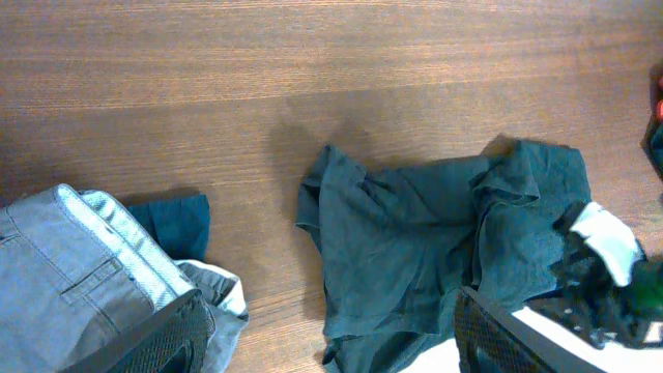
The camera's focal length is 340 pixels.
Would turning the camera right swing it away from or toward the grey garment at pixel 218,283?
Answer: away from
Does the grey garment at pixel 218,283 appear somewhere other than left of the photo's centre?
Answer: no
